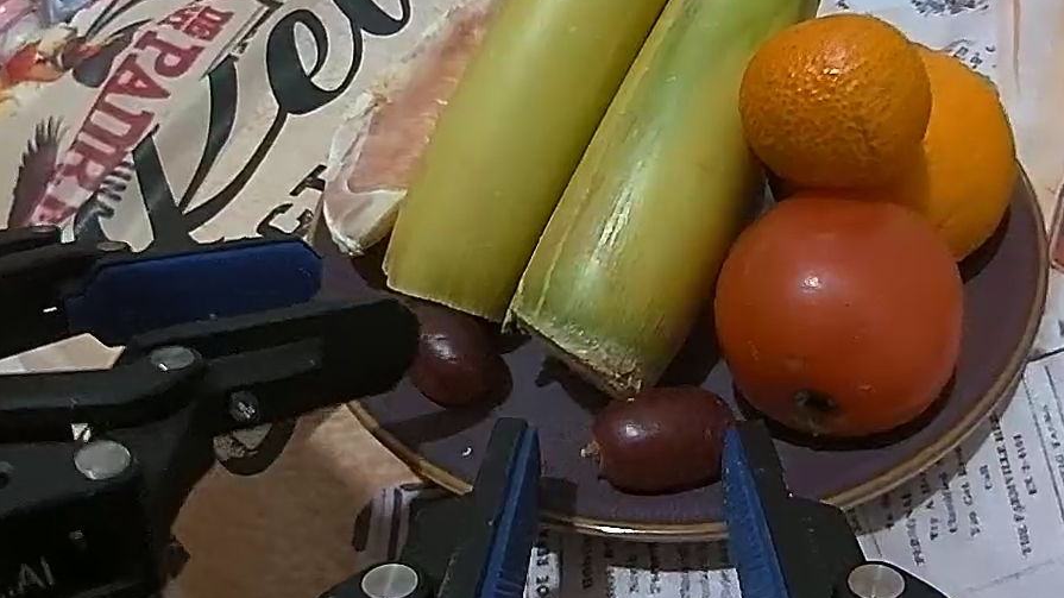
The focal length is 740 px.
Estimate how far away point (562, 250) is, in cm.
14.4
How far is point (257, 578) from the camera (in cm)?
14.7
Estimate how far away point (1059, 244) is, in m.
0.171
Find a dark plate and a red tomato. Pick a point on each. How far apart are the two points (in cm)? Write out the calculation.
Dark plate: pixel (1005, 281), depth ≈ 15.7 cm
Red tomato: pixel (839, 297), depth ≈ 12.3 cm
Gap across the image ≈ 5.2 cm
Depth gap = 15.7 − 12.3 = 3.4 cm
Total distance = √(gap across the image² + depth gap²) = √(5.2² + 3.4²) = 6.2 cm
